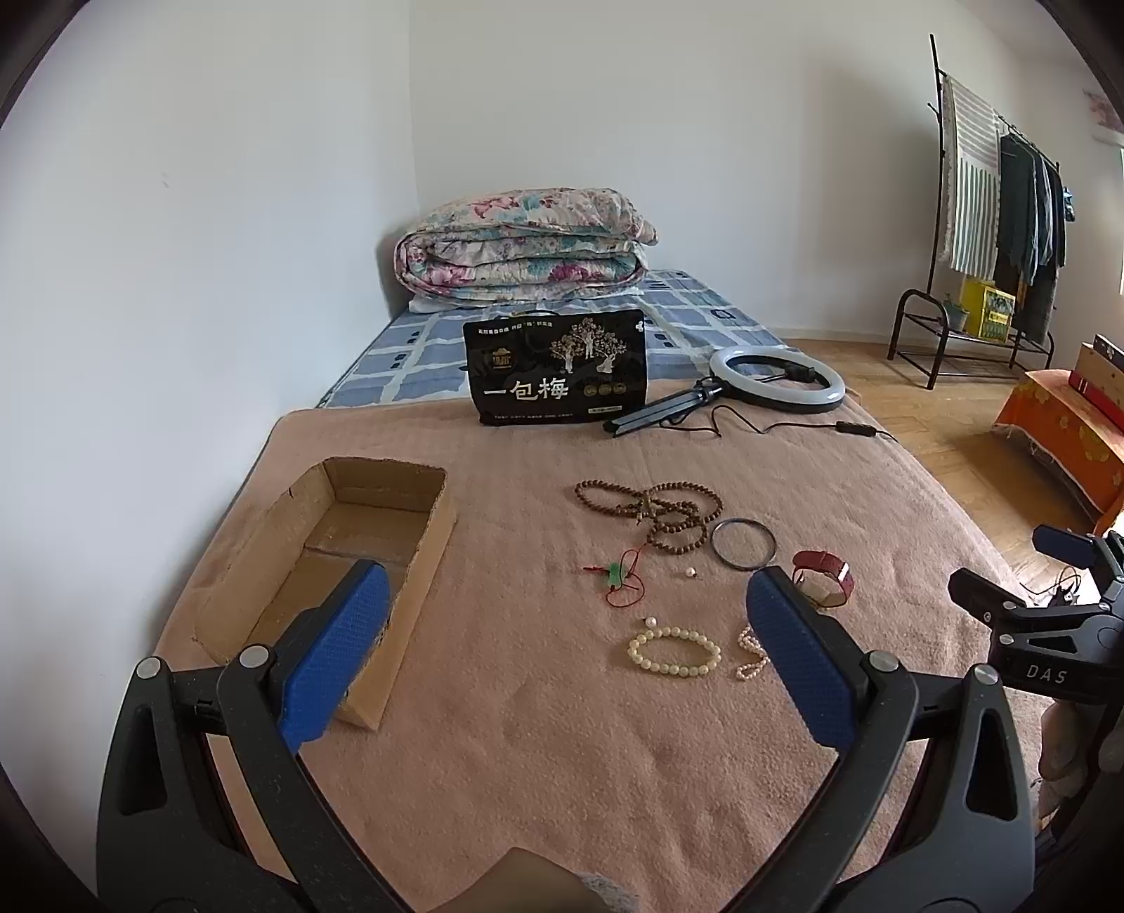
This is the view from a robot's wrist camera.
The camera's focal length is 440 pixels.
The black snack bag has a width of 15 centimeters.
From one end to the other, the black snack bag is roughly 24 centimeters.
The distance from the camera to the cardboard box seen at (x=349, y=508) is 45 centimeters.
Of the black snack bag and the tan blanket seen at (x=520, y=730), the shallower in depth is the tan blanket.
